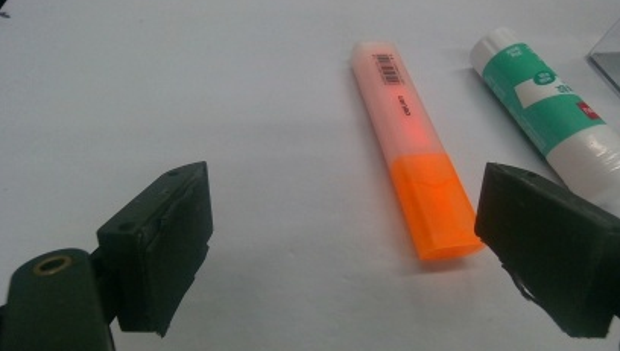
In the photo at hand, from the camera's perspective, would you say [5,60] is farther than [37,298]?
Yes

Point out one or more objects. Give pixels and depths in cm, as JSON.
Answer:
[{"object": "highlighter", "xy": [414, 175], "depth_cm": 12.8}]

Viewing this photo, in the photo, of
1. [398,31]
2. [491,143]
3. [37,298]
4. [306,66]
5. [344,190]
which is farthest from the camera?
[398,31]

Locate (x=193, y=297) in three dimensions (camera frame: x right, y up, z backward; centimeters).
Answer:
(-4.0, -4.2, -11.2)

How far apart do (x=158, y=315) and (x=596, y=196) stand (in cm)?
16.2

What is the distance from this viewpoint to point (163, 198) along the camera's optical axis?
0.256 ft

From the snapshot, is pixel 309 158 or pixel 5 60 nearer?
pixel 309 158

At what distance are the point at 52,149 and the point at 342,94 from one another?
13.6cm

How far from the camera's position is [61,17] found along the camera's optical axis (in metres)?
0.194

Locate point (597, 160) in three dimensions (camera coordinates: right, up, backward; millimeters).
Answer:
(116, 6, -132)

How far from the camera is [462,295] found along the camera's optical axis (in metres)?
0.119

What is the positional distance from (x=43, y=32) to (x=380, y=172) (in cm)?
20.2

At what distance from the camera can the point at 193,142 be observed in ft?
0.488

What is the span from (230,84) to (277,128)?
3.9cm

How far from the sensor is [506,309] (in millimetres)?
117

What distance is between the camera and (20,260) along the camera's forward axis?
0.377 ft

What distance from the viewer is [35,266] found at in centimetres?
6.4

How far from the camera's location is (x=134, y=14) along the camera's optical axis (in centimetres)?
20.0
